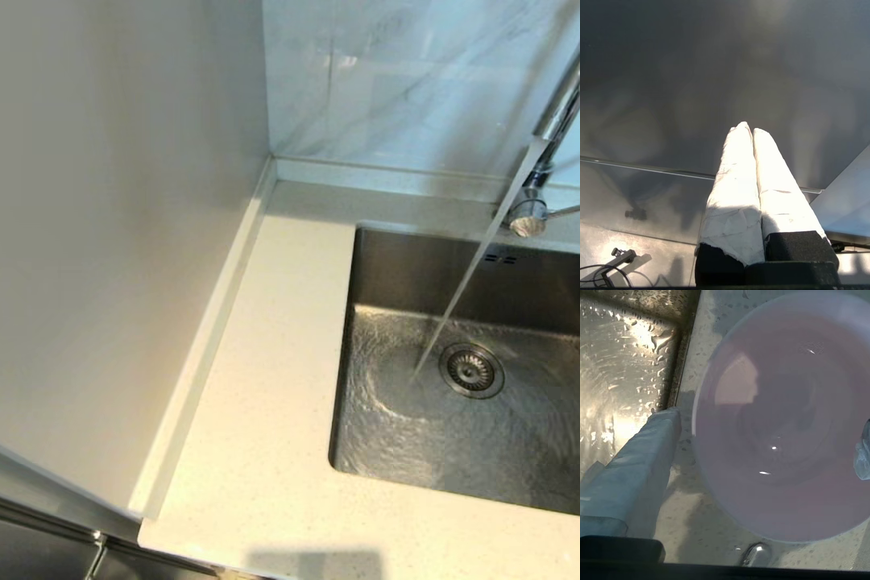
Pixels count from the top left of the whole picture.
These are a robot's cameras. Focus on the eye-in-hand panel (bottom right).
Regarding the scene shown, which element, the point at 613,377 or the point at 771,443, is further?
the point at 613,377

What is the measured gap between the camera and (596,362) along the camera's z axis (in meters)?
0.354

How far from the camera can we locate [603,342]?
0.350m

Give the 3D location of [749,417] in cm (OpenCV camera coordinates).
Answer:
(1.5, -1.1, 15.9)

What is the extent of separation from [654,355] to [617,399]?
0.078 metres

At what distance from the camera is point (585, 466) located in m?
0.374

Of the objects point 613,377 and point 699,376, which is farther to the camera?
point 613,377

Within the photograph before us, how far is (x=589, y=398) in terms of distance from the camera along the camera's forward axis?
0.361 meters

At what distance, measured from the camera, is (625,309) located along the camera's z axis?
1.072 ft

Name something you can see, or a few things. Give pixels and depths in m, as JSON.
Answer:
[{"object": "sink", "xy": [582, 382], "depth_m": 0.357}]

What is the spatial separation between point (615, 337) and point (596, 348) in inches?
1.13

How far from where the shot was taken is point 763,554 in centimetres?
18.7

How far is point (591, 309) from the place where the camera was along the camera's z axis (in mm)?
341

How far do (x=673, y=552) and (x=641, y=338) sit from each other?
11.07 inches

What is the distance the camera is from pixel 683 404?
0.159m

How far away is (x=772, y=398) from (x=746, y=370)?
24 mm

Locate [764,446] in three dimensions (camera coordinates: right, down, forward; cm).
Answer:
(2.5, 0.7, 16.2)

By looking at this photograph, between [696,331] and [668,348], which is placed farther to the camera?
[668,348]
